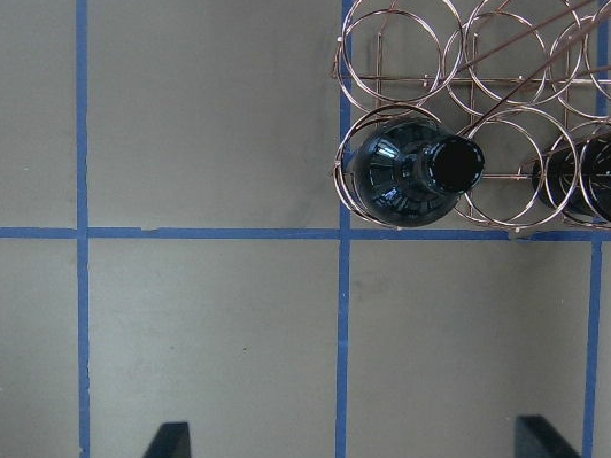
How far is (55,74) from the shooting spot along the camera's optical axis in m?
0.491

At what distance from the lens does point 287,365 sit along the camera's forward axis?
504mm

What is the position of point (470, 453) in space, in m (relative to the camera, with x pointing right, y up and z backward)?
(0.159, -0.217, -0.507)

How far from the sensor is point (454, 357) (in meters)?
0.502

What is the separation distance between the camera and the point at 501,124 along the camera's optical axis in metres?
0.492

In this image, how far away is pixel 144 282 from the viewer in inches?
19.72

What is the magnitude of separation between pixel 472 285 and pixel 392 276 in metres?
0.077

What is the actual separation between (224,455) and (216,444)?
1.3cm

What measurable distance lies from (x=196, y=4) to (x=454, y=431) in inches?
18.40

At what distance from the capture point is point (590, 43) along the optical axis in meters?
0.488

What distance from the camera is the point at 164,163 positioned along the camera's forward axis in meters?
0.495

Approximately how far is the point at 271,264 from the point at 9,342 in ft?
0.851

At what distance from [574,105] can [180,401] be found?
1.523 feet

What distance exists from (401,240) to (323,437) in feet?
0.668

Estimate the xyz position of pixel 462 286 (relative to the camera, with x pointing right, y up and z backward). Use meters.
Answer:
(0.148, -0.054, -0.499)

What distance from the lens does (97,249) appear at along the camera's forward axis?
0.500 m

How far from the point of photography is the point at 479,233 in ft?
1.626

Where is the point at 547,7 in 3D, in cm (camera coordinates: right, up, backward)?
(22.3, 20.5, -48.6)
